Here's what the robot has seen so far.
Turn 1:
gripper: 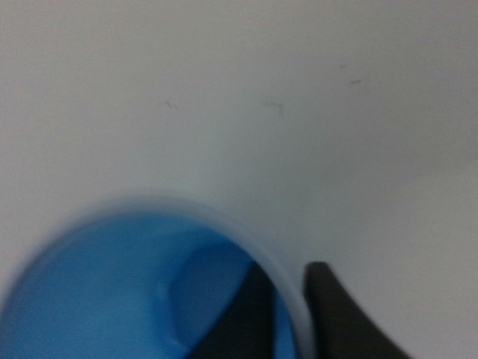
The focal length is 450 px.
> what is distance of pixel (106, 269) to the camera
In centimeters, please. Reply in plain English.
Depth: 16.3cm.
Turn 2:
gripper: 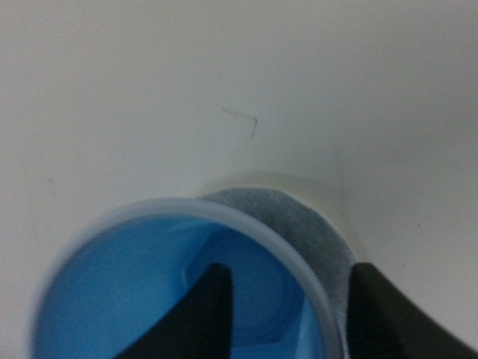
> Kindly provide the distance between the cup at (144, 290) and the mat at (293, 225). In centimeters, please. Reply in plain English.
About 6.0cm, straight-line.
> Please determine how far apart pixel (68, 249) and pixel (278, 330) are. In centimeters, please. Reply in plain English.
They're about 8.6cm apart.
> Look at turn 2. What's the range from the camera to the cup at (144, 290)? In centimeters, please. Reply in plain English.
Depth: 16.8cm.
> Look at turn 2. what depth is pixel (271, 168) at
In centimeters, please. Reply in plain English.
I'd estimate 16.4cm.
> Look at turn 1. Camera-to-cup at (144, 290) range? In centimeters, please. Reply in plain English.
Close to 16.2cm.
